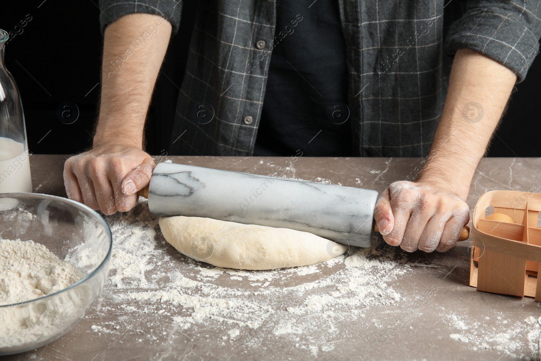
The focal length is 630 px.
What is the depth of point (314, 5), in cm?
95.3
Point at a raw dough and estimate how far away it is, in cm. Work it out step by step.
Location: (245, 243)
Opposite edges: (163, 232), (346, 250)
Apparent size = sqrt((346 - 163)**2 + (250 - 232)**2) = 184 px
Physical size ~ 20.5 cm
Depth = focal length * physical size / apparent size = 630 * 20.5 / 184 = 70.2 cm
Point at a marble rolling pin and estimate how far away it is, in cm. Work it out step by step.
Location: (262, 201)
Opposite edges: (138, 193), (465, 239)
Apparent size = sqrt((465 - 138)**2 + (239 - 193)**2) = 330 px
Physical size ~ 38.0 cm
Depth = focal length * physical size / apparent size = 630 * 38.0 / 330 = 72.5 cm
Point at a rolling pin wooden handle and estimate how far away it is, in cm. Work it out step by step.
Location: (460, 238)
Opposite edges: (374, 228), (469, 235)
Apparent size = sqrt((469 - 374)**2 + (235 - 228)**2) = 95 px
Physical size ~ 10.6 cm
Depth = focal length * physical size / apparent size = 630 * 10.6 / 95 = 70.3 cm
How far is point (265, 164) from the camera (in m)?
0.90
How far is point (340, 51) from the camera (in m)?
0.98
